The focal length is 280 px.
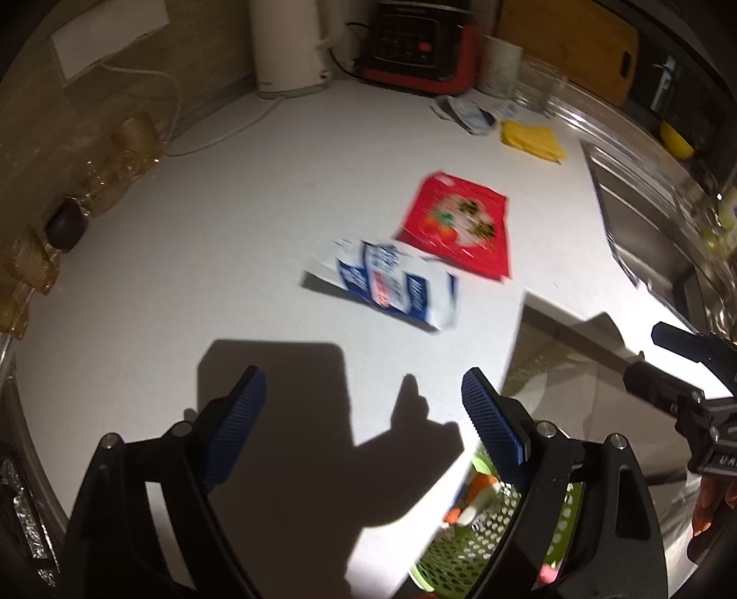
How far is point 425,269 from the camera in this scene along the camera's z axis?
19.3 cm

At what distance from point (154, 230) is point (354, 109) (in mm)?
332

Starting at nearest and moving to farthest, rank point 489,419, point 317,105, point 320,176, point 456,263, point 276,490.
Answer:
point 489,419, point 276,490, point 456,263, point 320,176, point 317,105

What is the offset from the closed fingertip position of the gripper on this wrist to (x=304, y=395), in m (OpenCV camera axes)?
(-0.037, 0.025, 0.036)

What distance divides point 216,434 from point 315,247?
176mm

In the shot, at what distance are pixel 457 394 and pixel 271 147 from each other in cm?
34.3

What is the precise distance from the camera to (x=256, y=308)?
197 millimetres

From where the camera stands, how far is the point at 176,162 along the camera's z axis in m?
0.318

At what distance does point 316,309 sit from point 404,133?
27.3 centimetres

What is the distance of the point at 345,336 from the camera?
18.7 cm

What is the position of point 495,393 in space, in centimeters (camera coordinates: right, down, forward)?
(4.9, 3.5, 9.3)

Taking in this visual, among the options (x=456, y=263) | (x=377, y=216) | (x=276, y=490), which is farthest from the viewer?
(x=377, y=216)

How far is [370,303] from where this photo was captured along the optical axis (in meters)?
0.198

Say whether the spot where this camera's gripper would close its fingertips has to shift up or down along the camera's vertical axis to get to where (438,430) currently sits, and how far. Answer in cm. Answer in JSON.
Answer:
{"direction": "down", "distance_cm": 4.5}

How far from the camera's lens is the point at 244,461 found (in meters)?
0.143

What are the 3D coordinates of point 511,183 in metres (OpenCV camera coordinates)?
(0.170, -0.134, 0.277)

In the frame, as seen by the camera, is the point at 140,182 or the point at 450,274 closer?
the point at 450,274

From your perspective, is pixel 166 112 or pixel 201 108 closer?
pixel 166 112

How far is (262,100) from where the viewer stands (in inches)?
16.56

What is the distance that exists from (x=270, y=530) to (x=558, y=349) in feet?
1.021

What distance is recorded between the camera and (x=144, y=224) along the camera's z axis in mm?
252

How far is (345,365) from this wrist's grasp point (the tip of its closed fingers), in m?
0.048

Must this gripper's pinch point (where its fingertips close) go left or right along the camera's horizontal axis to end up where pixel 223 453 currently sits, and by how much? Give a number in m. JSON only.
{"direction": "left", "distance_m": 0.044}

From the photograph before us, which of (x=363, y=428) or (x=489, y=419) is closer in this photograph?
(x=489, y=419)

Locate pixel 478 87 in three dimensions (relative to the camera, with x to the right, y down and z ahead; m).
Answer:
(0.248, -0.458, 0.450)

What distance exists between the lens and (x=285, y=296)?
0.664 ft

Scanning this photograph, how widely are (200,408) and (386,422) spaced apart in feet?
0.408
